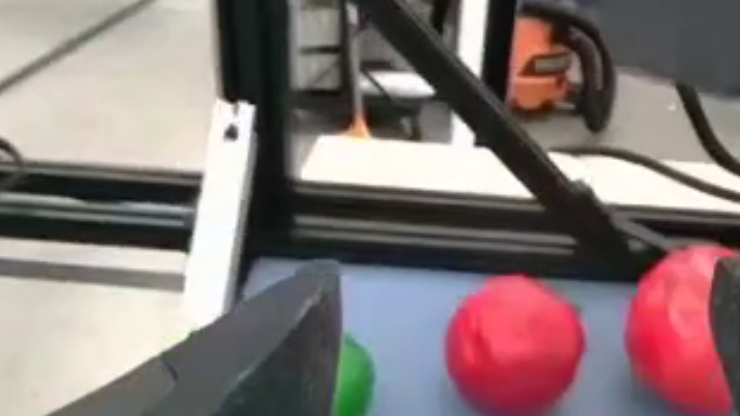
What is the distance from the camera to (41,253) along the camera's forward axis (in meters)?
0.516

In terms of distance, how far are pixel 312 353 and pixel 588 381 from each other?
13.47 inches

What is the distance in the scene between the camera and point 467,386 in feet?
1.203

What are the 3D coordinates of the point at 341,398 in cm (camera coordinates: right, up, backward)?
(-1.2, -8.4, -35.2)

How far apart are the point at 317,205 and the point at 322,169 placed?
56 mm

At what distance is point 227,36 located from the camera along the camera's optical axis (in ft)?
1.413

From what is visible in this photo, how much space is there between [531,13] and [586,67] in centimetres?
27.7

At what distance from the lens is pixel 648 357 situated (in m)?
0.365

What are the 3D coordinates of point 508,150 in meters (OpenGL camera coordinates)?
(0.081, 0.034, -0.448)

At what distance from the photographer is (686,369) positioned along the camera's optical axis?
0.353 meters

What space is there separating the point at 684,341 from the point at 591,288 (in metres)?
0.122

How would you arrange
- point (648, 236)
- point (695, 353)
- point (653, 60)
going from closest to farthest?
1. point (653, 60)
2. point (695, 353)
3. point (648, 236)

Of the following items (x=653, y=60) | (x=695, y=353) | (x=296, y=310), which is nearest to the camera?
(x=296, y=310)

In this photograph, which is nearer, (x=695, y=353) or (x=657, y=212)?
(x=695, y=353)

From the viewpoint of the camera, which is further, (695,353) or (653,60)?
(695,353)

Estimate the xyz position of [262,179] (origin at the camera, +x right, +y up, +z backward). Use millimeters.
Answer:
(-63, 18, -475)

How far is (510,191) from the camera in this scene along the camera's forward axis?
53.3cm

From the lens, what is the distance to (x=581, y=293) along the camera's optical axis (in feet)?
1.539

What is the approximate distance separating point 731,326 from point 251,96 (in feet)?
1.237

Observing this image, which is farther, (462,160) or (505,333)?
(462,160)

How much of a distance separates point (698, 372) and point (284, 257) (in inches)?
10.17

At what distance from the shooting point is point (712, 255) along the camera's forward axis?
0.386 m

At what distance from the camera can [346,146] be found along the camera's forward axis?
0.617 meters
